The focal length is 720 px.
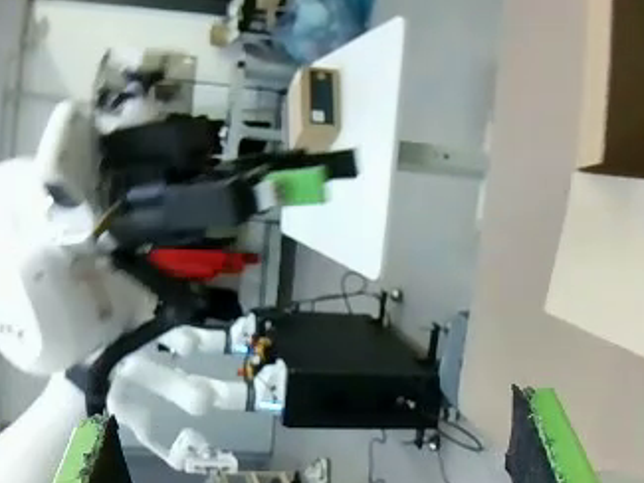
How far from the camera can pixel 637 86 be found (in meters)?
0.57

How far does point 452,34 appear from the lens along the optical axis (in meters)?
2.93

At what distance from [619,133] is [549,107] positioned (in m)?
0.27

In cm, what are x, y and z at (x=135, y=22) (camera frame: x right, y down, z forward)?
(-127.9, -152.4, 474.5)

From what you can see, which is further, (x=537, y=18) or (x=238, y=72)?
(x=238, y=72)

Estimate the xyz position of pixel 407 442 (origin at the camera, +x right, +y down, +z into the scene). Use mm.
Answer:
(377, 877, 3066)

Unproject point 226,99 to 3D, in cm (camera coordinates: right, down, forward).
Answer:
(-62.1, -93.5, 467.5)

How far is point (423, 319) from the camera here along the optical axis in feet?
10.36

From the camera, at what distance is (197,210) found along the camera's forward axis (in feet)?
1.47

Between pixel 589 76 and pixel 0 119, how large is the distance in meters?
4.47

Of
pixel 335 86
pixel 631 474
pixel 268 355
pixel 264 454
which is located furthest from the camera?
pixel 264 454

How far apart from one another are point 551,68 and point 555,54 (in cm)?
1.8

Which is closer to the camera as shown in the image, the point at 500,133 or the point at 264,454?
the point at 500,133

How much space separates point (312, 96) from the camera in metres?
1.86

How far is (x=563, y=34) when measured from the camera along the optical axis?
2.612 ft

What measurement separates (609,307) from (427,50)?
2.82 metres

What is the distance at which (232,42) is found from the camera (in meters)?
4.50

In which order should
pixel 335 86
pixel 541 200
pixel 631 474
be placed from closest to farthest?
pixel 631 474
pixel 541 200
pixel 335 86

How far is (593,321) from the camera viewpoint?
54.1cm

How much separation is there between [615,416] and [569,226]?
0.21 m

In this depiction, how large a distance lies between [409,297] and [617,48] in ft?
9.24

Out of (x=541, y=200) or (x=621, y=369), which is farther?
(x=541, y=200)

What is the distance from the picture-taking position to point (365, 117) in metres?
1.66
